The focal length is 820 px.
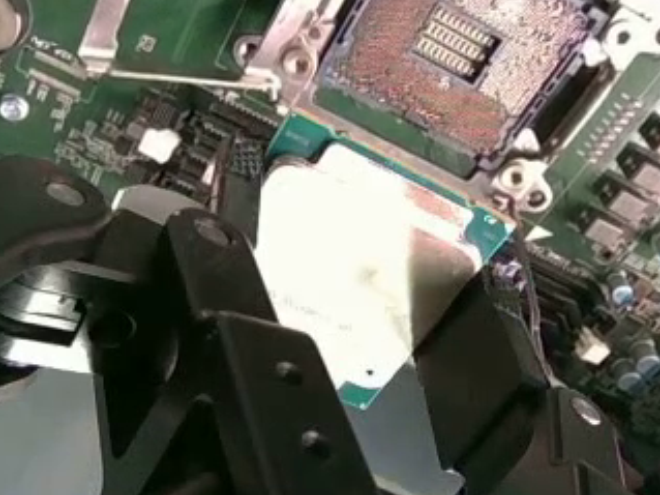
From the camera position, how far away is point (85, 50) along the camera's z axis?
0.221 m

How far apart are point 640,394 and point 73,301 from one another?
0.233m

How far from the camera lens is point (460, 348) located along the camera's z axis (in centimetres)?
15.8

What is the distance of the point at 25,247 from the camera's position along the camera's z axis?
97 mm

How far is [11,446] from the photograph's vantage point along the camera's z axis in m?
0.168

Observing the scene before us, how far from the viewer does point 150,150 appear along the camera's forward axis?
21.7 centimetres

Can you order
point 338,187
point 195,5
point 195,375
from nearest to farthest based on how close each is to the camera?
1. point 195,375
2. point 338,187
3. point 195,5

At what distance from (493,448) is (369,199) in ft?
0.174

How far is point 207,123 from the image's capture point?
0.746ft

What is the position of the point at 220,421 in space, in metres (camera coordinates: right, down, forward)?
(-0.012, 0.018, 0.086)

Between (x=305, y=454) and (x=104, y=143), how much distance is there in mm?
175

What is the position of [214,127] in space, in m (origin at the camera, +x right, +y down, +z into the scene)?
(-0.032, -0.033, 0.228)

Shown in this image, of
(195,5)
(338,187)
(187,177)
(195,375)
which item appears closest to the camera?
(195,375)

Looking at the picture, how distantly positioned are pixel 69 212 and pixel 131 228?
16 millimetres

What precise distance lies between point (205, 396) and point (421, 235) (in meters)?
0.082

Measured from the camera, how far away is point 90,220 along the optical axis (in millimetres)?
108

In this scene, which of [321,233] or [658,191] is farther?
[658,191]

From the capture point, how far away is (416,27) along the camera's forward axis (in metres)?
0.216

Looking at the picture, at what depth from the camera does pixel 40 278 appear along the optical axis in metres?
0.105

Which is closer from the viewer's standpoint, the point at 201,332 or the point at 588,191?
the point at 201,332

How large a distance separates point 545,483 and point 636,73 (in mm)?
149

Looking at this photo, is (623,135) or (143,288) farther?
(623,135)

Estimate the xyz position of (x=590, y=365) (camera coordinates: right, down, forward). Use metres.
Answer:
(0.082, 0.037, 0.261)
